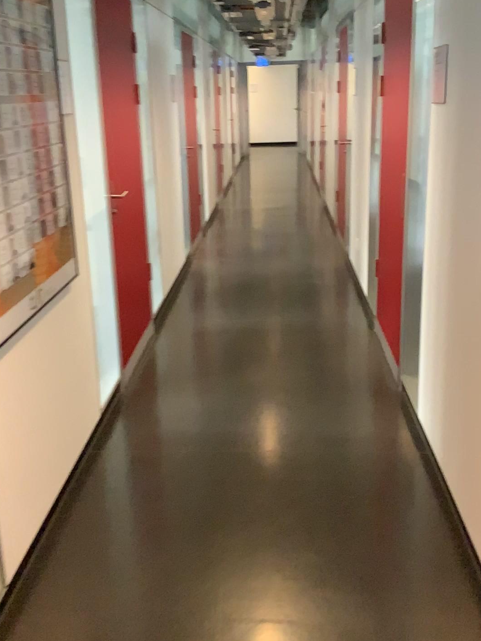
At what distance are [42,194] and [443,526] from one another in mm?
1884

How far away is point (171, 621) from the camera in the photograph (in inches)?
89.4

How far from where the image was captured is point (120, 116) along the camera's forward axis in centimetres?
407

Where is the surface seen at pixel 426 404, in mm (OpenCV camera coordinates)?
(828, 374, 3256)

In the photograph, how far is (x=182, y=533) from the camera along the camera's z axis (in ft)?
8.90

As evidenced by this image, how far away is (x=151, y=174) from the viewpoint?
477cm

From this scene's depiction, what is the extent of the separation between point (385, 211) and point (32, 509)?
2550 mm

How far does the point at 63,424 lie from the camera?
9.45 feet

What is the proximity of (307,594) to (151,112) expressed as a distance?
3417mm

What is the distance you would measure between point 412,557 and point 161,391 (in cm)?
183

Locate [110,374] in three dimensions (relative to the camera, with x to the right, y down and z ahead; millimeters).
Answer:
(-674, 277, 3759)

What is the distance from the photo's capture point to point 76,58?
125 inches

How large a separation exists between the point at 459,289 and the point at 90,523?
1624 mm

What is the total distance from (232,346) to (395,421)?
4.64 feet

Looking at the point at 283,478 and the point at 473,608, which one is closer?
the point at 473,608

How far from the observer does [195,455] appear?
129 inches

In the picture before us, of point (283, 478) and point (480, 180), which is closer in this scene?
point (480, 180)

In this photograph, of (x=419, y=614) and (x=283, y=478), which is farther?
(x=283, y=478)

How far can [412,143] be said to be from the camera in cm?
356

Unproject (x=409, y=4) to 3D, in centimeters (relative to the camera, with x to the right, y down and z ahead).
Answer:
(82, -153, 342)

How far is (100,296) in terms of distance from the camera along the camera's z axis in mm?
3418
